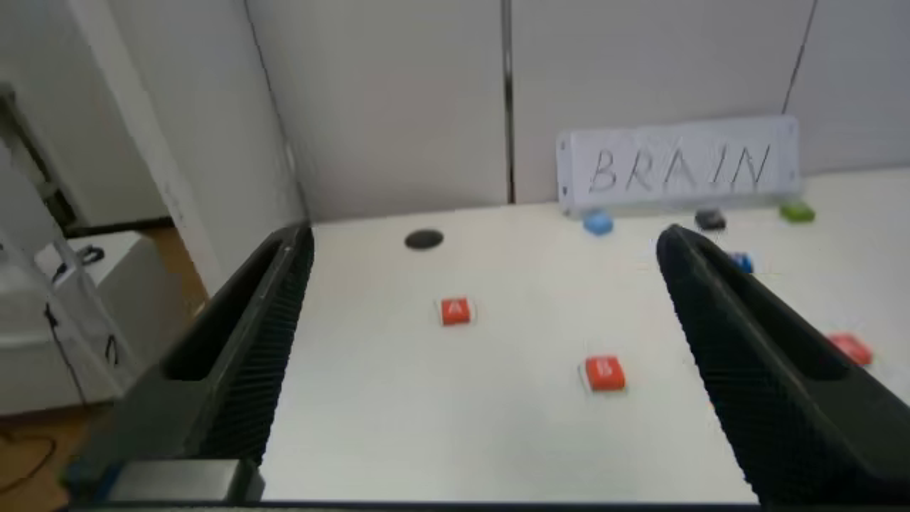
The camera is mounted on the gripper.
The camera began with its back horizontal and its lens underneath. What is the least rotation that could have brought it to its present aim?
~56 degrees
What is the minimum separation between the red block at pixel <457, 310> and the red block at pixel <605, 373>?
~5 inches
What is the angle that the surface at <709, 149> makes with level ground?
~59 degrees
